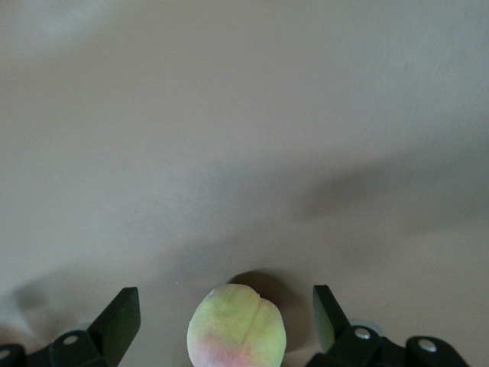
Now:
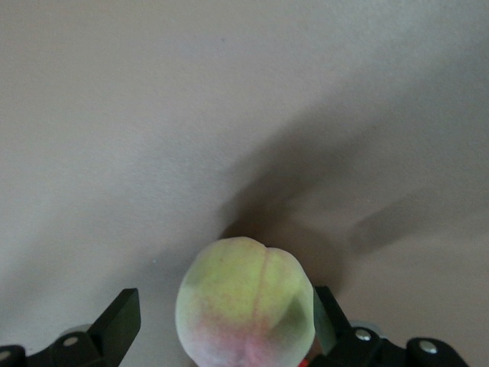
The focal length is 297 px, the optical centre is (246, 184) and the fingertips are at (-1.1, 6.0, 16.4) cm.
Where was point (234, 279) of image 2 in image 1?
[235, 316]
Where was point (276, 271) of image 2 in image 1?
[264, 317]
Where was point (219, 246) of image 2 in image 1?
[230, 289]
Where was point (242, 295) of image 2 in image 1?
[238, 328]
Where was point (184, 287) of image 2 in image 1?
[200, 311]
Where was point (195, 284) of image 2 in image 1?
[209, 311]
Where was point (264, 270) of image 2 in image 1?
[256, 314]
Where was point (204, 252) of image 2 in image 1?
[219, 290]
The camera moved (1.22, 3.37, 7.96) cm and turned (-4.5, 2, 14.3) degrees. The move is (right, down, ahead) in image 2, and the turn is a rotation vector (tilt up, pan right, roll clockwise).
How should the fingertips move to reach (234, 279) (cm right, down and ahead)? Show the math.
Same point in image 1: (235, 316)
Lens distortion: small, but the parallax is too slight for a reliable depth
Depth ≈ 14.5 cm
Right of the camera = (x - centre x) * depth / focal length = (234 - 246) * 14.5 / 297 = -0.6 cm
Down from the camera = (y - centre y) * depth / focal length = (279 - 184) * 14.5 / 297 = 4.6 cm
Offset = (right, down, depth) - fingertips = (-0.6, 4.6, 14.5) - (-1.1, 6.0, 16.4) = (0.5, -1.4, -1.9) cm
Between the fingers? maybe
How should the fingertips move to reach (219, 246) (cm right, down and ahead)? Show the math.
Same point in image 1: (230, 289)
Lens distortion: small
Corrected for the turn = (230, 289) rotated by (4.5, -2, -14.3) degrees = (243, 266)
Parallax in x = 243 - 219 = 24 px
Pixels from centre = 243 - 246 = -3 px
Depth = (focal length * move right - pixels from centre * move ahead) / parallax = (297 * 1.22 - (-3) * 7.96) / 24 = (362.34 - (-23.88)) / 24 = 386.22 / 24 = 16.1 cm
Right of the camera = (x - centre x) * depth / focal length = (219 - 246) * 16.1 / 297 = -1.5 cm
Down from the camera = (y - centre y) * depth / focal length = (246 - 184) * 16.1 / 297 = 3.4 cm
Offset = (right, down, depth) - fingertips = (-1.5, 3.4, 16.1) - (-1.1, 6.0, 16.4) = (-0.4, -2.6, -0.3) cm
Between the fingers? no
